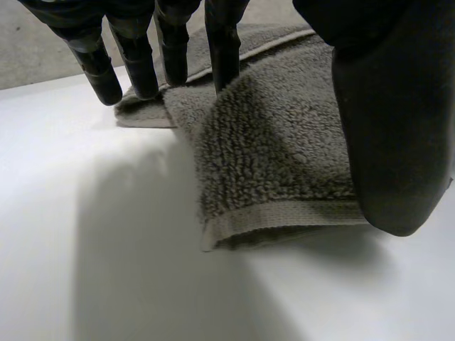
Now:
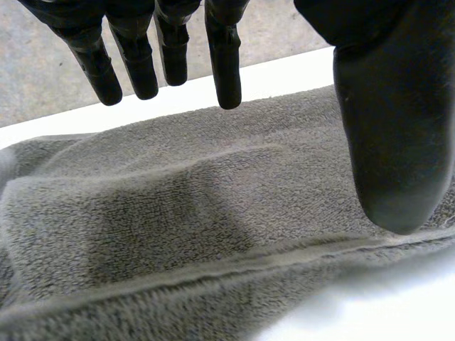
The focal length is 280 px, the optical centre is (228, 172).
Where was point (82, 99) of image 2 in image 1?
[45, 72]
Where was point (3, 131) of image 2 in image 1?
out of view
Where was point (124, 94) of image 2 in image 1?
hidden
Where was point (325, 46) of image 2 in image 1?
hidden
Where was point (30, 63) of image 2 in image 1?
out of view
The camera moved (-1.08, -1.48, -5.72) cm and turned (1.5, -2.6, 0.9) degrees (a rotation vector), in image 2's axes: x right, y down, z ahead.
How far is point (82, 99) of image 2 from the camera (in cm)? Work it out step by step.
Same point in image 1: (45, 72)
Lens distortion: small
With the camera's turn undone = (45, 72) rotated by (-1.5, 2.6, -0.9) degrees = (63, 86)
Shift in x = 63 - 82 = -19 px
Pixels from centre = 63 - 228 = -165 px
Depth = (focal length × move right - pixels from centre × move ahead) / shift = (280 × (-1.08) - (-165) × (-5.72)) / (-19) = (-302.4 - 943.8) / (-19) = -1246.2 / (-19) = 65.6 cm
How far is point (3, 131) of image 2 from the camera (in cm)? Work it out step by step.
Same point in image 1: out of view, so can't triangulate
Estimated depth ≈ 57.1 cm
